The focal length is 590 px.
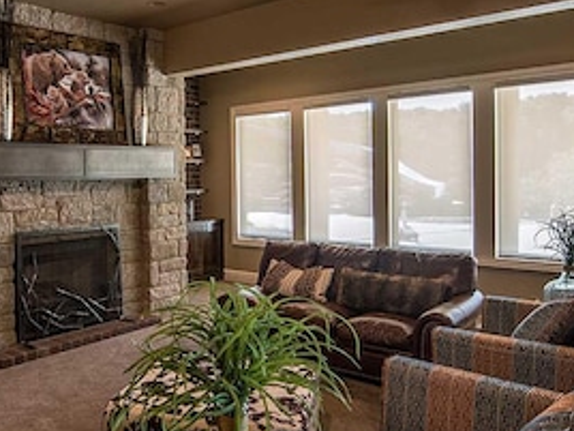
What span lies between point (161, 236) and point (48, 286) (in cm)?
129

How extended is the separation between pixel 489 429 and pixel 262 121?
546cm

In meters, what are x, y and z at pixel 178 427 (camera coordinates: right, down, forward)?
(-0.23, 0.44, 1.23)

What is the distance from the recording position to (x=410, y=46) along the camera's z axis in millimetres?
6198

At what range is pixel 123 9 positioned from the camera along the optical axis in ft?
15.4

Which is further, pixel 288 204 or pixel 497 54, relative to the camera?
pixel 288 204

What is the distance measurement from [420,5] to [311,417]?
2.84 meters

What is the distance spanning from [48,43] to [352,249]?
2921 mm

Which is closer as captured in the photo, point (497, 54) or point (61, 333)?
point (61, 333)

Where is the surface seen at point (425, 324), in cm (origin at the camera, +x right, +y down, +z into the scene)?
(77, 65, 384)

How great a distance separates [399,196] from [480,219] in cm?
81

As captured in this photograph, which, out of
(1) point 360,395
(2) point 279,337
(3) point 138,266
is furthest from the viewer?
(3) point 138,266

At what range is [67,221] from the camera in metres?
4.80

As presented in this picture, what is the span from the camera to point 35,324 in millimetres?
4453

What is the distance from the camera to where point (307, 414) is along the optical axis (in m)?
2.69

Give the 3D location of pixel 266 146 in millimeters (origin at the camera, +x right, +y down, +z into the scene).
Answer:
(-308, -847, 7343)

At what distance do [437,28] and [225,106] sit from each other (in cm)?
367

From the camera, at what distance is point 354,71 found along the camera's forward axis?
6.56 m

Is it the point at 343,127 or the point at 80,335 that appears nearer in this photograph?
the point at 80,335

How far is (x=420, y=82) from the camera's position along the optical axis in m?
6.17

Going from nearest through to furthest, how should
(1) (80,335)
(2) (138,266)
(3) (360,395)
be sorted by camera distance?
(3) (360,395), (1) (80,335), (2) (138,266)

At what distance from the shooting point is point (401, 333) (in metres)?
3.95

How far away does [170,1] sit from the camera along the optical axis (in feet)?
15.0
